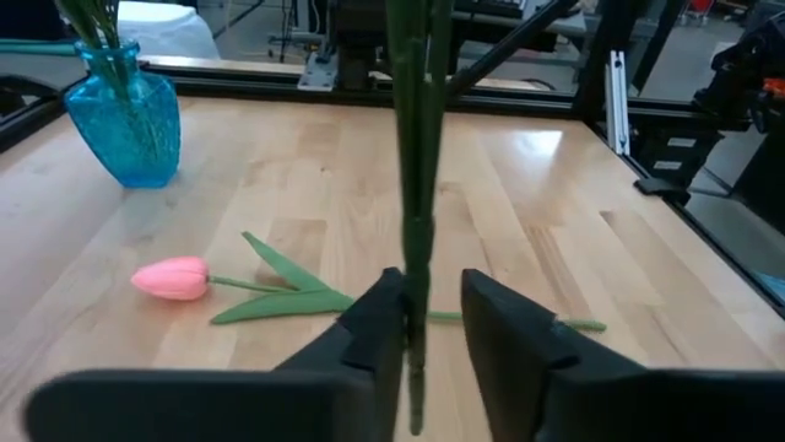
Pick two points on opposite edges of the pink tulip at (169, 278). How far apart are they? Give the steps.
Real span ≈ 2.8 cm
Opposite edges: (169, 258), (169, 300)
Apparent span = 300 - 258 = 42 px
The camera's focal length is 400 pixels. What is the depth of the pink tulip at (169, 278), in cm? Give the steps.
Distance = focal length × real span / apparent span = 400 × 2.8 / 42 = 26.7 cm
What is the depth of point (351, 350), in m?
0.064
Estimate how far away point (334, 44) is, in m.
0.558
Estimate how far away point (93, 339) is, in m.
0.251
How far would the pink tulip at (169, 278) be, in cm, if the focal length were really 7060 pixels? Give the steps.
Distance = focal length × real span / apparent span = 7060 × 2.8 / 42 = 470.7 cm
